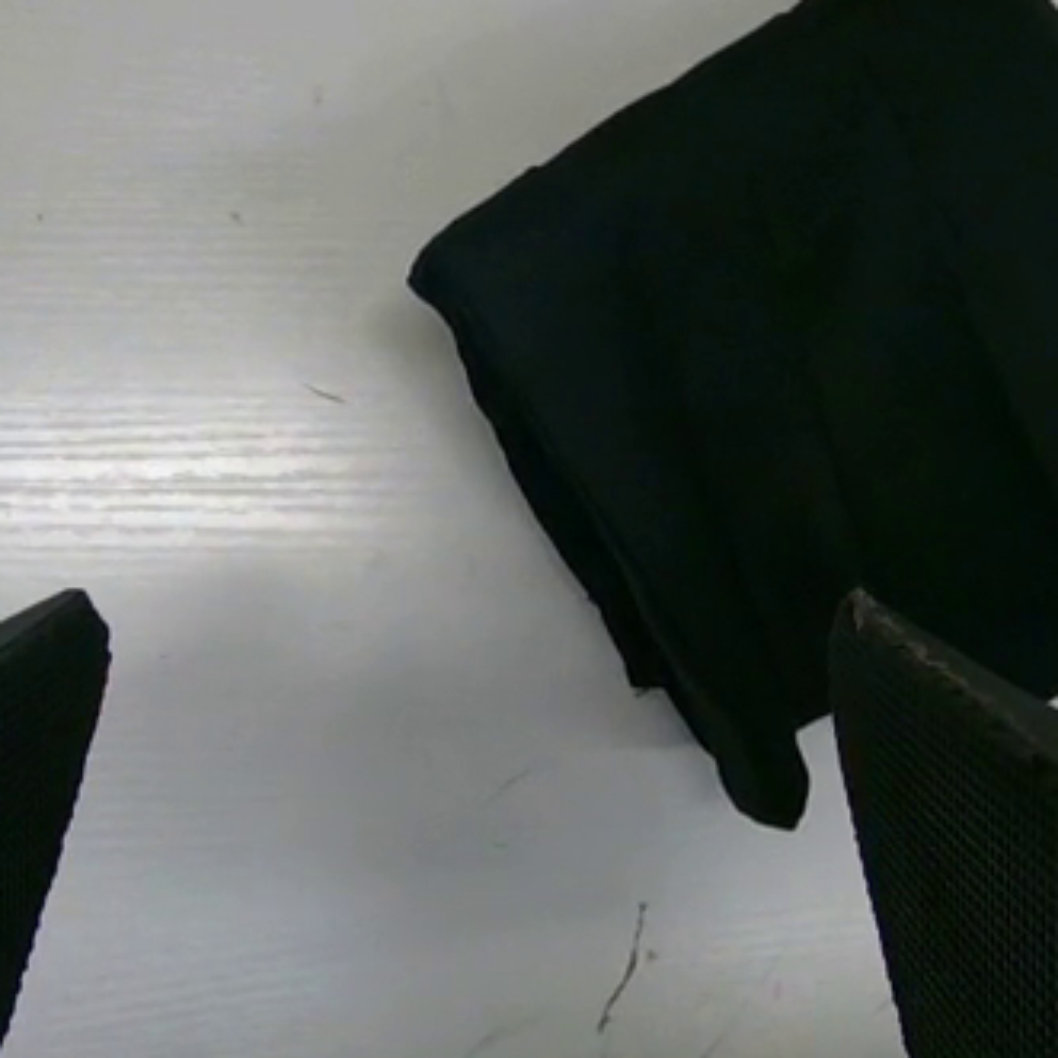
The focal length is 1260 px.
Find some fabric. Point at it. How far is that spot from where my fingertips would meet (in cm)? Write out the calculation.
Where the fingertips would meet: pixel (457, 612), depth ≈ 14.9 cm
Fabric: pixel (867, 308), depth ≈ 35.9 cm
Forward = object depth − fingertip depth = 35.9 − 14.9 = 21.0 cm
Right of the fingertips ≈ 10.9 cm
Down from the fingertips ≈ -6.3 cm
Distance = √(forward² + right² + down²) = √(21.0² + 10.9² + (-6.3)²) = 24.5 cm
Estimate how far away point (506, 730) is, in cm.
37.8
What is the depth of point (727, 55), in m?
0.348
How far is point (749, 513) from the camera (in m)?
0.351
